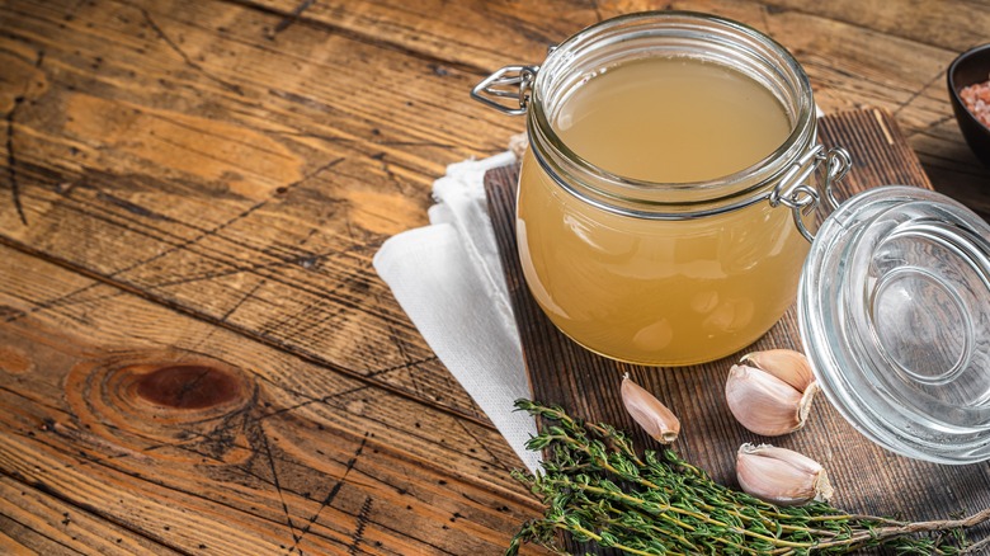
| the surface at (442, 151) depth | 669 millimeters. |
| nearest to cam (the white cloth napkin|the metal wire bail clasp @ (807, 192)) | The metal wire bail clasp. |
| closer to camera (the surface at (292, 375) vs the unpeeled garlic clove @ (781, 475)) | The unpeeled garlic clove @ (781, 475). |
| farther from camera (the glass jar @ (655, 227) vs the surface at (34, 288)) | The surface at (34, 288). |
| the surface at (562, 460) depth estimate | 512 millimeters. |
